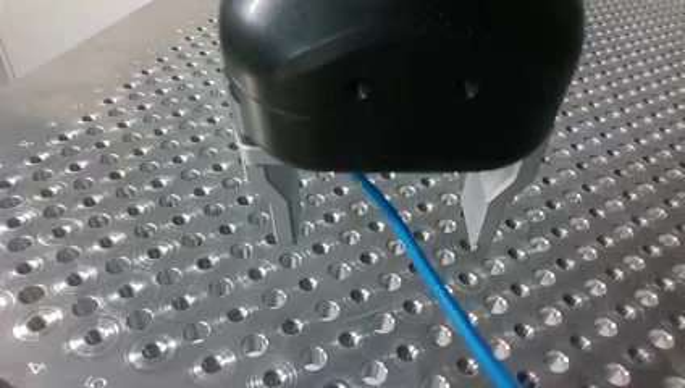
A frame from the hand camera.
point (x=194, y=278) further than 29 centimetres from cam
No
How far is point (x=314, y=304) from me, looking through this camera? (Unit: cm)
Approximately 17.7 centimetres
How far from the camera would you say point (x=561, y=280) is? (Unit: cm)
Approximately 19.8 centimetres
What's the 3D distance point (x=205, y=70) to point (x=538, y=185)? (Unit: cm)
Approximately 21.3 centimetres
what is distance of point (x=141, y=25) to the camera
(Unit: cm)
Approximately 36.4 centimetres
